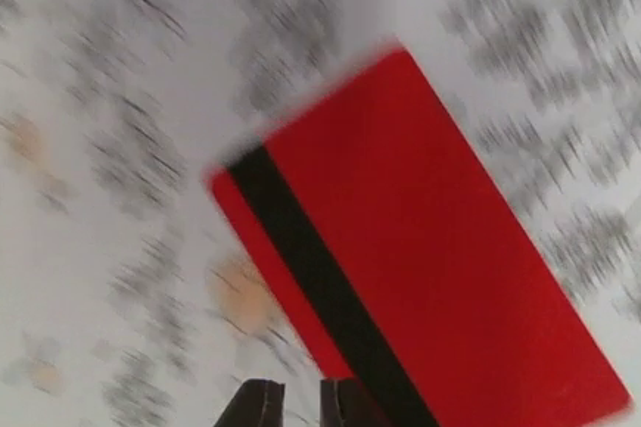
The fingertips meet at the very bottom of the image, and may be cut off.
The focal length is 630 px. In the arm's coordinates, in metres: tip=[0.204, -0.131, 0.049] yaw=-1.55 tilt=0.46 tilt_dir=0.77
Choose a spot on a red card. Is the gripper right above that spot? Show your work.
Red card: at (426, 306)
Spot straight below the gripper: (376, 326)
Gap right in the picture ≈ 0.010 m
Gap up in the picture ≈ 0.006 m
Picture right, in the arm's axes = (cos(yaw), sin(yaw)) = (cos(-1.55), sin(-1.55)) = (0.021, -1.000)
Picture up, in the arm's axes = (-sin(yaw), cos(yaw)) = (1.000, 0.021)
Move = gap right * picture right + gap up * picture up = 0.010 * (0.021, -1.000) + 0.006 * (1.000, 0.021) = (0.006, -0.010) m
Target = tip + move = (0.204, -0.131) + (0.006, -0.010) = (0.210, -0.141) m
Distance to move = sqrt(0.006^2 + (-0.010)^2) = 0.012 m
Lined up (within 0.02 m)? 0.012 < 0.02, so yes
